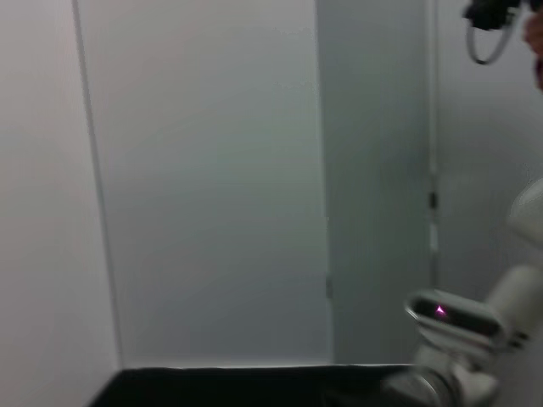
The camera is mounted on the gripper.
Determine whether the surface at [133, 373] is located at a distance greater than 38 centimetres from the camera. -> Yes.
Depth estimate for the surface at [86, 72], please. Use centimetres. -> Estimated at 80.0 centimetres.
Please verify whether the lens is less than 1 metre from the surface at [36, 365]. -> Yes.
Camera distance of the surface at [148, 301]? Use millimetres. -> 883 millimetres from the camera.
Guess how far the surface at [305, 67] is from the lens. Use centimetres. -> It's about 78.9 centimetres away.
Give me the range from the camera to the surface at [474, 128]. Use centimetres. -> That's 88.0 centimetres.
